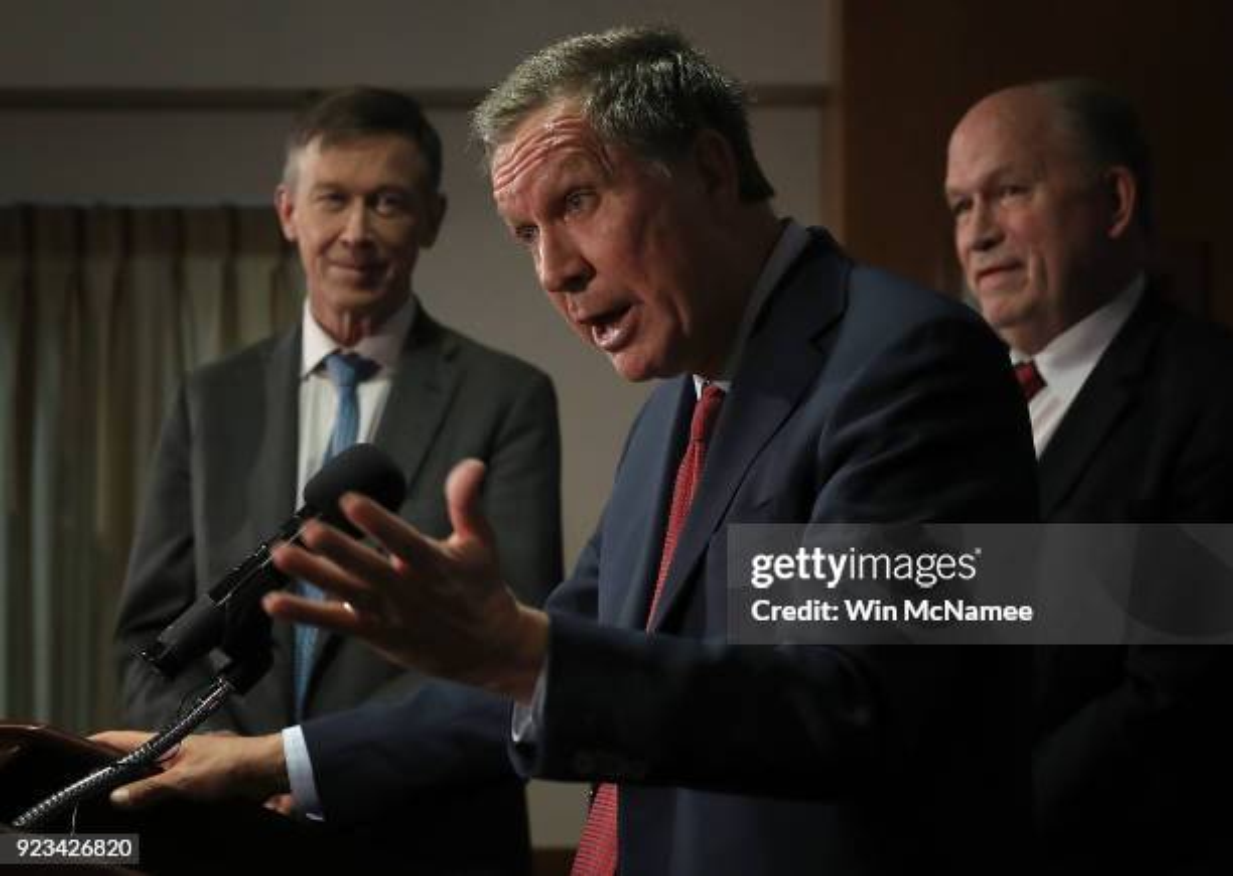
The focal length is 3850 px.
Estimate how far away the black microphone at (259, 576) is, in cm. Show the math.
Edge pixels: (389, 456), (169, 678)
Actual size across the view ≈ 24.9 cm
Size in pixels = √((389 − 169)² + (678 − 456)²) = 313 px
Distance = focal length × actual size / size in pixels = 3850 × 24.9 / 313 = 306.3 cm
